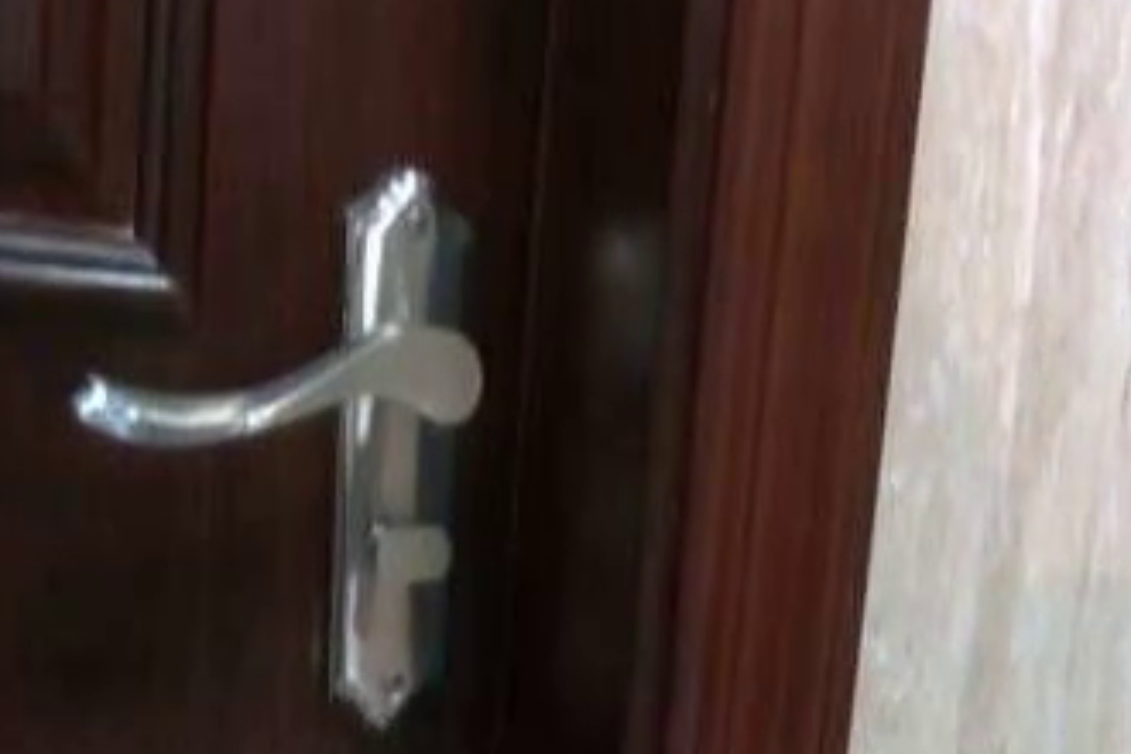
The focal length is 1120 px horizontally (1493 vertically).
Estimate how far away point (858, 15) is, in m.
0.35
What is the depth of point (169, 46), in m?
0.36
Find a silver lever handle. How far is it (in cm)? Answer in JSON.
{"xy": [419, 368], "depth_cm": 36.7}
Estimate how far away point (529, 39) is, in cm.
41.4
